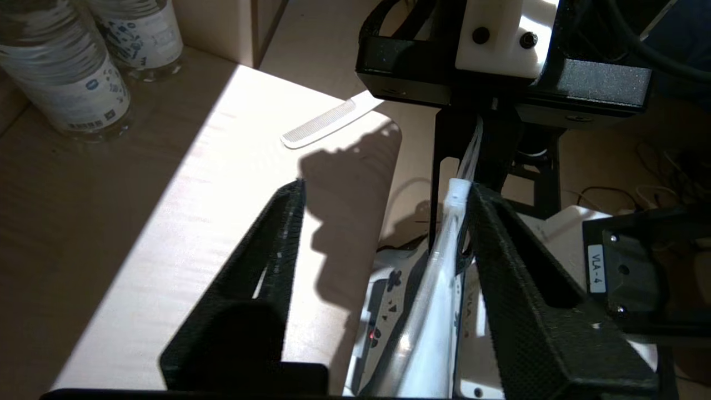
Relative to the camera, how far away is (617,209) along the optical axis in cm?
153.5

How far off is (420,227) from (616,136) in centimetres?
120.0

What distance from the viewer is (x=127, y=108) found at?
1.081ft

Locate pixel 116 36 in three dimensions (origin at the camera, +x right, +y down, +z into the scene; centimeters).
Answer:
(-21.7, -15.2, 32.0)

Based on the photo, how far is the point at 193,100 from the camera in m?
0.379

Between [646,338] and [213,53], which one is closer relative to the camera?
[646,338]

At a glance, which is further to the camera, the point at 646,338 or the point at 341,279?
the point at 341,279

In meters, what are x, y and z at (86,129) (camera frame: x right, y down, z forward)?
(-0.238, -0.067, 0.312)

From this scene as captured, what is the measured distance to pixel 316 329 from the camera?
12.30 inches

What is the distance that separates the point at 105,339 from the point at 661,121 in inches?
95.20

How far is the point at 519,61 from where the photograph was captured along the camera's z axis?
0.149 m

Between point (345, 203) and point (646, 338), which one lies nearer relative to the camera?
point (646, 338)

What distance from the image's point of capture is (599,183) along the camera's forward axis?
5.183 feet

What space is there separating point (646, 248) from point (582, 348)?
0.294 m

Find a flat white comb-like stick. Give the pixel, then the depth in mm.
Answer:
(319, 125), 400 mm

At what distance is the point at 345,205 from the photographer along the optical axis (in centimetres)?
36.8

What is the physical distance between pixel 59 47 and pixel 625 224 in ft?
1.472

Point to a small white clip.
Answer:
[459,189]

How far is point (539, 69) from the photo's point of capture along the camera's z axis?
5.85 inches
